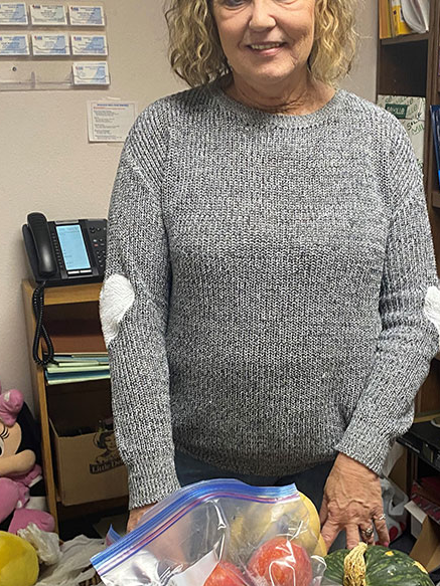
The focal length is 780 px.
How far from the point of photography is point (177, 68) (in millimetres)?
1312

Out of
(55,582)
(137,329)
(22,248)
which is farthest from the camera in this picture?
(22,248)

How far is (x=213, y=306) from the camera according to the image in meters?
1.18

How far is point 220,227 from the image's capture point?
3.83ft

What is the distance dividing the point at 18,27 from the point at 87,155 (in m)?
0.43

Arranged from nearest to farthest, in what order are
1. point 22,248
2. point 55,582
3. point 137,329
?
point 137,329, point 55,582, point 22,248

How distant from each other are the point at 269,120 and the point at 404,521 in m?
1.67

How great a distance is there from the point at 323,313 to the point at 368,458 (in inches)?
9.1

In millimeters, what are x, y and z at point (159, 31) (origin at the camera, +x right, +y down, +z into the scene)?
(-193, -836, 2468)

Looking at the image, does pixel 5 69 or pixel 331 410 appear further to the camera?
pixel 5 69

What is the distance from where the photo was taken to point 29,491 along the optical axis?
2.48 meters

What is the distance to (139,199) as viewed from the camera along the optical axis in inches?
46.5

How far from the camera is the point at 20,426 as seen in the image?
2.47 meters

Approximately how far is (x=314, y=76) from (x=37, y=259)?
128 cm

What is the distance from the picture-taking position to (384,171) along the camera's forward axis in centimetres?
123

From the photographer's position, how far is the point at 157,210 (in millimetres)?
1184

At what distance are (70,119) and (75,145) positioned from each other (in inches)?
3.2

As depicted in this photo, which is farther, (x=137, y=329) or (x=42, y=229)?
(x=42, y=229)

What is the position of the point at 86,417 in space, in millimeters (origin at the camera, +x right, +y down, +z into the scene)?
(-448, 417, 2630)

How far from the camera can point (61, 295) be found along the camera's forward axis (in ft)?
7.51

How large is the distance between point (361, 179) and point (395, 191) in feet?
0.21

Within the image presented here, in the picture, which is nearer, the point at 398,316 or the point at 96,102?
the point at 398,316

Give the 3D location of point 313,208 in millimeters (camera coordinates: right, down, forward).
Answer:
(144, -130, 1184)
